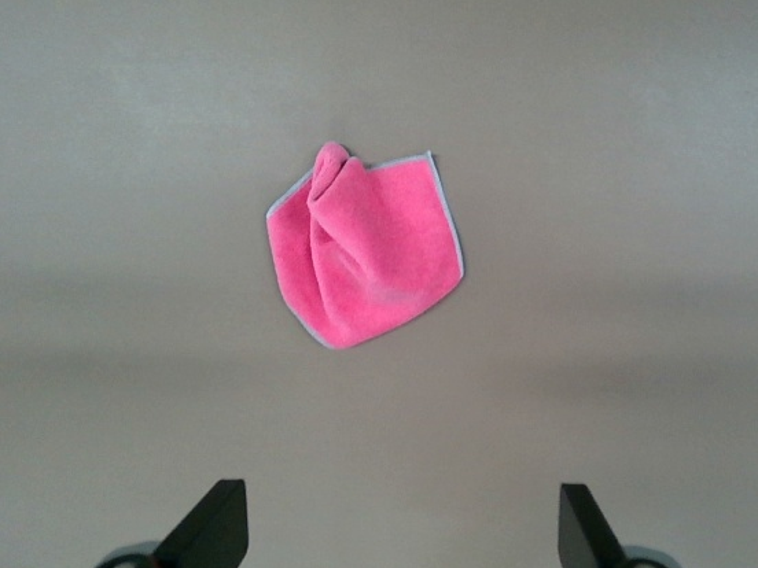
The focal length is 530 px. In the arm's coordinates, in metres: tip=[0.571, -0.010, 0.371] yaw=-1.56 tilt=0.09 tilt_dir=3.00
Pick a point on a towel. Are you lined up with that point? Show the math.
Towel: at (364, 244)
Spot straight below the gripper: (433, 286)
Error right in the image ≈ -0.059 m
Error up in the image ≈ 0.045 m
Image right, in the arm's axes = (cos(yaw), sin(yaw)) = (cos(-1.56), sin(-1.56)) = (0.011, -1.000)
Image up, in the arm's axes = (-sin(yaw), cos(yaw)) = (1.000, 0.011)
Move = error right × image right + error up × image up = -0.059 × (0.011, -1.000) + 0.045 × (1.000, 0.011) = (0.044, 0.059) m
Goal = tip + move = (0.571, -0.010) + (0.044, 0.059) = (0.615, 0.049) m
Distance to move = √(0.044² + 0.059²) = 0.074 m
Lined up (within 0.02 m)? 0.074 ≥ 0.02, so no
